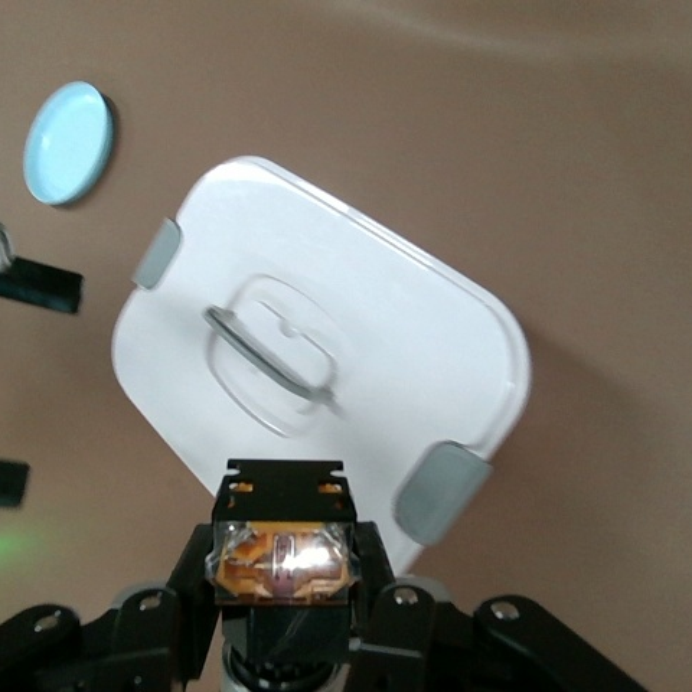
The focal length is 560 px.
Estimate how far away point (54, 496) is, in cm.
75.4
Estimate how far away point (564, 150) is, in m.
0.48
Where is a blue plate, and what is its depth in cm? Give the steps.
Position in the image: (68, 144)
Edges: (49, 204), (89, 85)
Size in pixels = √((89 − 49)² + (204 − 85)²) = 126 px
Actual size ≈ 18.5 cm
Distance = focal length × actual size ÷ size in pixels = 560 × 18.5 ÷ 126 = 82.2 cm
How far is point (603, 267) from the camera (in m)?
0.46
